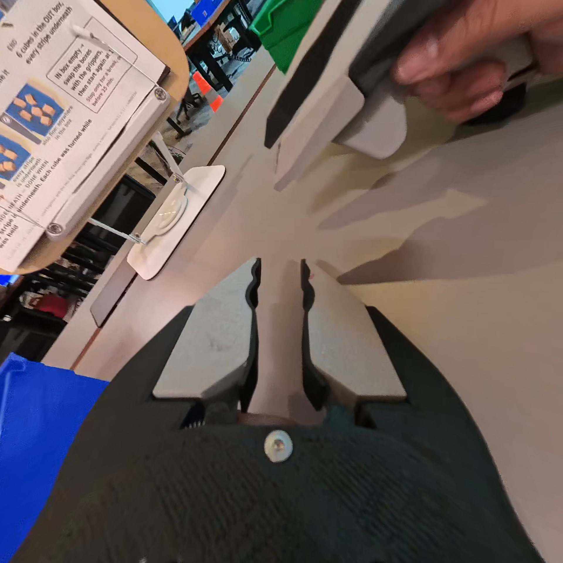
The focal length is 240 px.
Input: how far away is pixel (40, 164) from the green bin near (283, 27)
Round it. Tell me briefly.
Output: ~29 cm
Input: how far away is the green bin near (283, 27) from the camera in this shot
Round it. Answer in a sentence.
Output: The camera is 25 cm from the green bin near (283, 27).
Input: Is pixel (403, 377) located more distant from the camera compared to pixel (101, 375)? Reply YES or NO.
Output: NO
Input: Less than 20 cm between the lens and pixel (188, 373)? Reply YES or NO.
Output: YES
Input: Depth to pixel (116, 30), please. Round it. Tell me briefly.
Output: Depth: 25 cm.
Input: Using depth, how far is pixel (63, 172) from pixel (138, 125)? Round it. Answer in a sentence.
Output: I'd say 9 cm.
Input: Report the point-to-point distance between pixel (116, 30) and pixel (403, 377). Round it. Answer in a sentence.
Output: I get 41 cm.
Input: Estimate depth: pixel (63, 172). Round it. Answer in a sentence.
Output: The depth is 25 cm.
